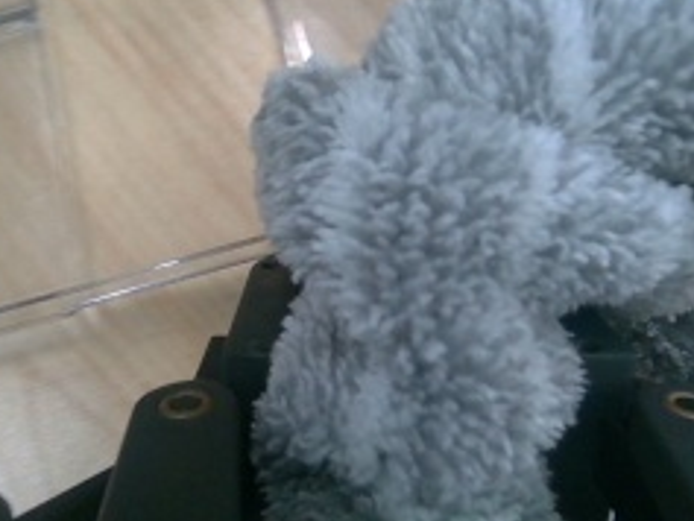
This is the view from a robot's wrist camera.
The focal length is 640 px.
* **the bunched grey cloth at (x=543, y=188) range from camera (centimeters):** 6.8
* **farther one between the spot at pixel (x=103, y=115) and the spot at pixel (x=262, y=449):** spot at pixel (x=103, y=115)
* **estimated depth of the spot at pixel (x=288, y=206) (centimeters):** 7.1
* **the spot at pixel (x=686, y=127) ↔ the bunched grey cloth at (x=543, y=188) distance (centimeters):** 1.8
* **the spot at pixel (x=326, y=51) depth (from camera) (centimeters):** 15.1
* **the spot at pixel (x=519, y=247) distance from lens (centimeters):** 6.8
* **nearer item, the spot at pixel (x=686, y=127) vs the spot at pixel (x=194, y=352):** spot at pixel (x=686, y=127)
